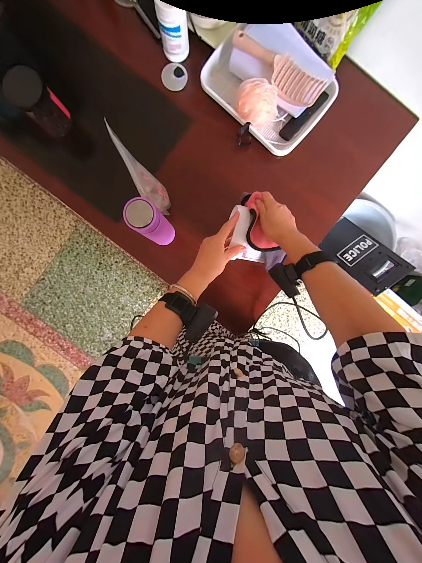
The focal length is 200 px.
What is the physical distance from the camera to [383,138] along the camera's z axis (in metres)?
0.504

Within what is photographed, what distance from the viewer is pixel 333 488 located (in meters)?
0.149

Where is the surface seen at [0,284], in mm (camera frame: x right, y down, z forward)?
(-1379, 18, 1285)

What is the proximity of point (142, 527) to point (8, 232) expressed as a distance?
1763 millimetres

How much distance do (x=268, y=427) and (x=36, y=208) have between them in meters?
1.690

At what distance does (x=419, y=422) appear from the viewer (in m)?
0.169

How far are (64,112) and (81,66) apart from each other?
0.231 metres

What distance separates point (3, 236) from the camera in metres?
1.269

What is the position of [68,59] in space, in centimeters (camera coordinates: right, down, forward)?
(-41.4, -64.7, 57.3)

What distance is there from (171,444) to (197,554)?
78 mm

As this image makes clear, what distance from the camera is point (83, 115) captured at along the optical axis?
62.6cm

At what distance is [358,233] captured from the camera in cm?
93.6

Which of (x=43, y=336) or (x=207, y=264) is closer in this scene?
(x=207, y=264)

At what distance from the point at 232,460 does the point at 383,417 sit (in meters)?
0.152

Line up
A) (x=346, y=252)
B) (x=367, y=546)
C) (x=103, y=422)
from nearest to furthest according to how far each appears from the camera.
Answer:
(x=367, y=546), (x=103, y=422), (x=346, y=252)

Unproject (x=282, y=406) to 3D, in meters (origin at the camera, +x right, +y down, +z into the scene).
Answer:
(0.083, 0.143, 0.225)

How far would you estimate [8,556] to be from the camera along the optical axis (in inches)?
5.07

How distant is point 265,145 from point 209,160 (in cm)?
15.6

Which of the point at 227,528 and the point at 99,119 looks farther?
the point at 99,119

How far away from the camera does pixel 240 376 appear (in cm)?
28.9

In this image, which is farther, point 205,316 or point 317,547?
point 205,316

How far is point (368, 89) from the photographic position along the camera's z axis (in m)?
0.568

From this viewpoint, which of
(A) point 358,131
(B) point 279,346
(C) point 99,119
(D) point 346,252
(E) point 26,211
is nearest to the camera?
(B) point 279,346
